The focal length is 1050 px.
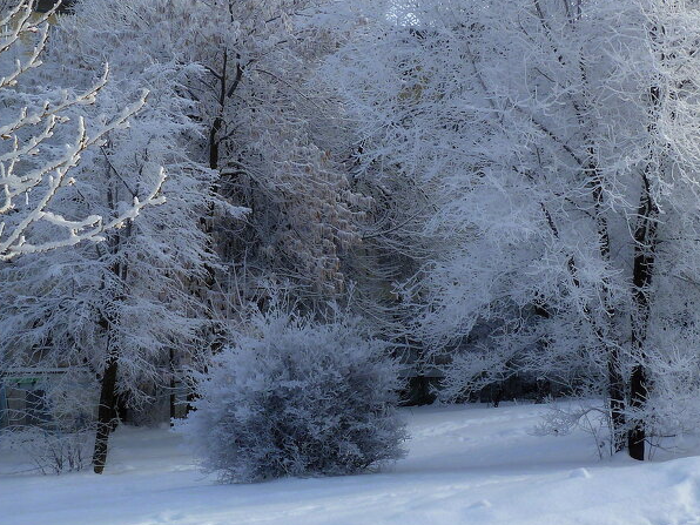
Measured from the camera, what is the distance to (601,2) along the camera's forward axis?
37.0 ft

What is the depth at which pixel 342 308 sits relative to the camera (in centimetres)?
2060

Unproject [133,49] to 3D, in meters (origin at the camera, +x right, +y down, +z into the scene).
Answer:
(-3.70, -3.63, 17.66)

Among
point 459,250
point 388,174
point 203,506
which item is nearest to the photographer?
point 203,506

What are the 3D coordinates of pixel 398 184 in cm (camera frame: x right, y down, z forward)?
(103, -164, 2207)

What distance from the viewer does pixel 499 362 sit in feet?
49.0

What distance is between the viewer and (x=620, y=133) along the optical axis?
11634mm

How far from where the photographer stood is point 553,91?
1158 cm

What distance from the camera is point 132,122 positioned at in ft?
50.5

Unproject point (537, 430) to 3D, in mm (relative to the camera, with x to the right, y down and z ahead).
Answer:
(2450, 2191, 13803)

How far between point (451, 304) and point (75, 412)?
701 centimetres

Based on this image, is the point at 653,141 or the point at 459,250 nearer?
the point at 653,141

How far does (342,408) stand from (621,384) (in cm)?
330

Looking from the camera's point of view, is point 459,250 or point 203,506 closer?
point 203,506

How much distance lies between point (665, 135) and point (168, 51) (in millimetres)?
10140

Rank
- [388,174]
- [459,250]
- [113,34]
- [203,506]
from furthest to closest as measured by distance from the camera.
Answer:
1. [388,174]
2. [113,34]
3. [459,250]
4. [203,506]

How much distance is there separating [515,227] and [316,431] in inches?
119

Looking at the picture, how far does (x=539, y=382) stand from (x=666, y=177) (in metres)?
11.4

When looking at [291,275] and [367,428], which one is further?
[291,275]

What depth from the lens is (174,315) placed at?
15.8 meters

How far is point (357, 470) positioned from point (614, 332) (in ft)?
11.0

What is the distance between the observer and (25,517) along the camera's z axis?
9.84 meters

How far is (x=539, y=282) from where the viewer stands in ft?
37.8
